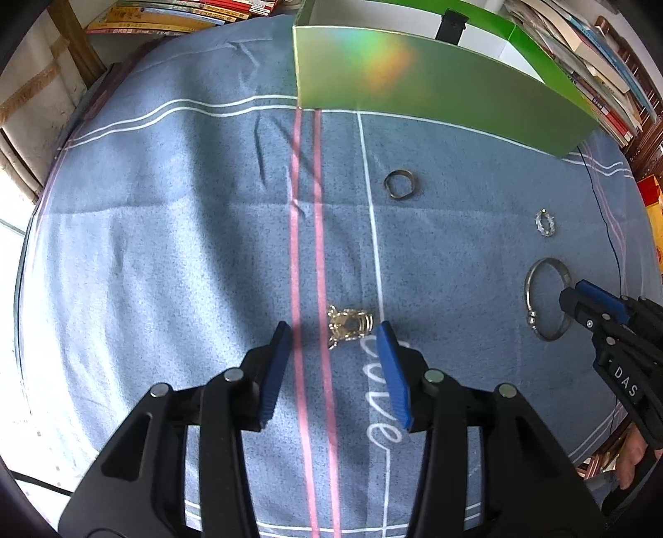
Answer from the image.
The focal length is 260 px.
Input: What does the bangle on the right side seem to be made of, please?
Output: It seems to be made of silver-coloured metal.
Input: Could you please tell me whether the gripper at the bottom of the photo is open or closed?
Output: It is open.
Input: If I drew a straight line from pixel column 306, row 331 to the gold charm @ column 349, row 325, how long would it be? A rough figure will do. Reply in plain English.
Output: The 3D distance between pixel column 306, row 331 and the gold charm @ column 349, row 325 comes to 2 cm.
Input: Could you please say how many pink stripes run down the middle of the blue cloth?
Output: Two pink stripes.
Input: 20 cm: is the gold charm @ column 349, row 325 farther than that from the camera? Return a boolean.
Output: false
